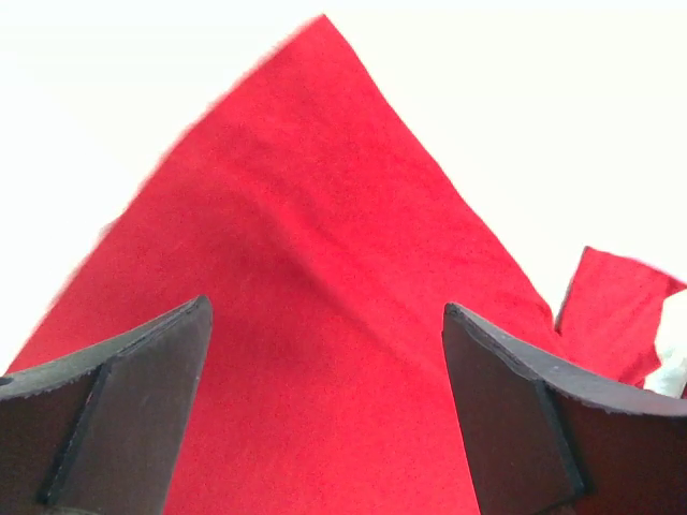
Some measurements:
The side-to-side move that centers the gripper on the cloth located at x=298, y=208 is 2.6 cm to the left.
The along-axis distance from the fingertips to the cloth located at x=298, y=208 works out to 13.4 cm.
